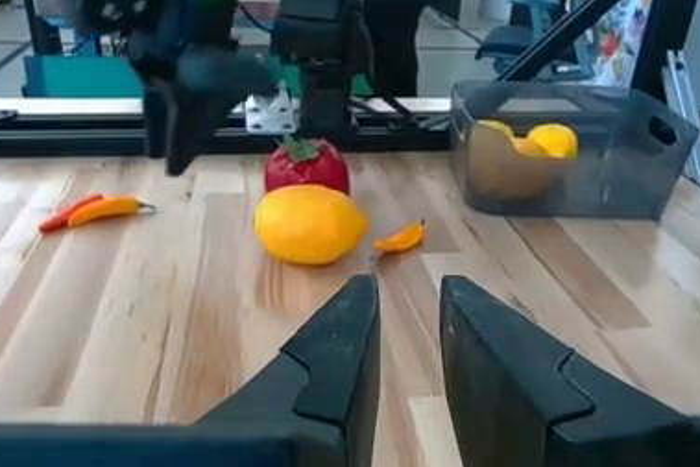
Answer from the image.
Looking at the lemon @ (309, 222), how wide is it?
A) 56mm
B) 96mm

A

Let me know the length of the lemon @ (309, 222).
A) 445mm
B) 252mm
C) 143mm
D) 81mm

D

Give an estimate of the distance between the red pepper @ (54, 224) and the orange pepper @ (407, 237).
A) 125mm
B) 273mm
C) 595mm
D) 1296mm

B

